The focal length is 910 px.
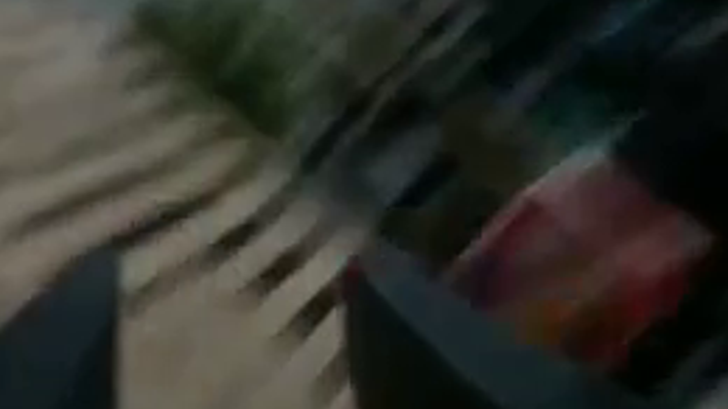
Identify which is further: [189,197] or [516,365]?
[189,197]

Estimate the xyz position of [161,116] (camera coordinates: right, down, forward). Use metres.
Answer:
(-0.108, -0.047, 0.473)

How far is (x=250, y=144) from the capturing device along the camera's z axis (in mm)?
519

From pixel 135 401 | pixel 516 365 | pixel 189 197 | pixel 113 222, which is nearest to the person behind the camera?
pixel 516 365

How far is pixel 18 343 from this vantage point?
74mm

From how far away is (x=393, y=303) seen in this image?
93 millimetres

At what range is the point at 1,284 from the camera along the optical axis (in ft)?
1.015

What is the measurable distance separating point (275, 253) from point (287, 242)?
0.056 feet

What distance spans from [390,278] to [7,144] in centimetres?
30.9

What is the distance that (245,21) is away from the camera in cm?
57.7

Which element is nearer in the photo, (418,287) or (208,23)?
(418,287)

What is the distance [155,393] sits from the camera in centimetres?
31.8

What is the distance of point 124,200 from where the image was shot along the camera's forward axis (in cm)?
39.2

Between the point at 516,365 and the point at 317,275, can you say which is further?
the point at 317,275

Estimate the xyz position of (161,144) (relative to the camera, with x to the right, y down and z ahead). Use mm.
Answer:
(-102, -30, 449)

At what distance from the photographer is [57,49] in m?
0.453

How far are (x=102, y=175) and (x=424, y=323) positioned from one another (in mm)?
331

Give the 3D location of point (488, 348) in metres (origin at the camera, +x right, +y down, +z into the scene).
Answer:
(0.010, 0.012, 0.084)

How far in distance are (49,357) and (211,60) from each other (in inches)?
20.63

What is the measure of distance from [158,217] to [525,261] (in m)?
0.157

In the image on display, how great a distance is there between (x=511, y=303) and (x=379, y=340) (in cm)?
30.5

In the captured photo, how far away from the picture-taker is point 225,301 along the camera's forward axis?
0.390 meters

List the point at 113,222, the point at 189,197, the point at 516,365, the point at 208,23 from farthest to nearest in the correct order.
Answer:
the point at 208,23 → the point at 189,197 → the point at 113,222 → the point at 516,365
